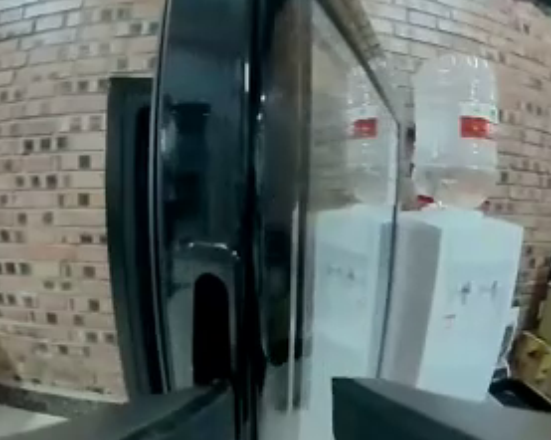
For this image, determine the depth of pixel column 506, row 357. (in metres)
The camera is 1.148 m from pixel column 506, row 357.
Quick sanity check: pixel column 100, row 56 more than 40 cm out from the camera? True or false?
True
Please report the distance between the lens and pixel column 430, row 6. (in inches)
Roughly 35.8 in from the viewpoint.
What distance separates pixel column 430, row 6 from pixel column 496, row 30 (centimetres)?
The distance is about 32.7 cm.
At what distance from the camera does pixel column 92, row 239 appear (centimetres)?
It's roughly 91.0 cm from the lens.
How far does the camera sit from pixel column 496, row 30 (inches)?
Its depth is about 37.2 in.
